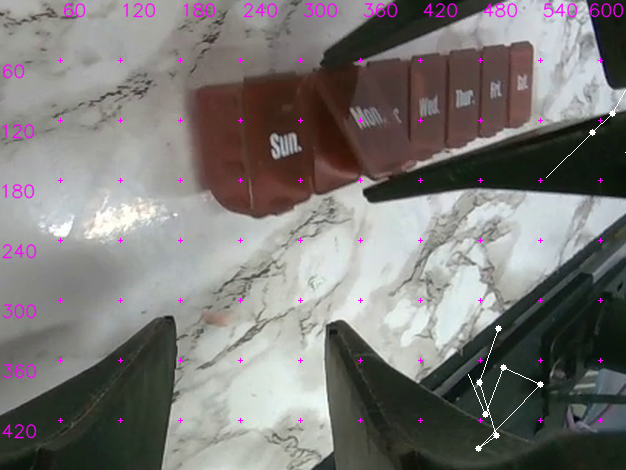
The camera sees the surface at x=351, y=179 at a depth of 18.5 centimeters.
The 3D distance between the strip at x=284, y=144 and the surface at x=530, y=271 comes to 28.6 centimeters.
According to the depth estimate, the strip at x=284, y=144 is 16.7 centimeters from the camera.
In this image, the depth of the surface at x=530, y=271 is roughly 40.0 centimeters.
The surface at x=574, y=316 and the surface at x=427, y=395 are 41.6 centimeters apart.
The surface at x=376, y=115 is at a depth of 17.9 centimeters.
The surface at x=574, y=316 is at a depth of 46.4 centimeters.
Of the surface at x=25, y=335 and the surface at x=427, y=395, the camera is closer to the surface at x=427, y=395.
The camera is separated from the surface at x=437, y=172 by 16.3 centimeters.
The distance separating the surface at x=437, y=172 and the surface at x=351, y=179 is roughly 3.2 centimeters.
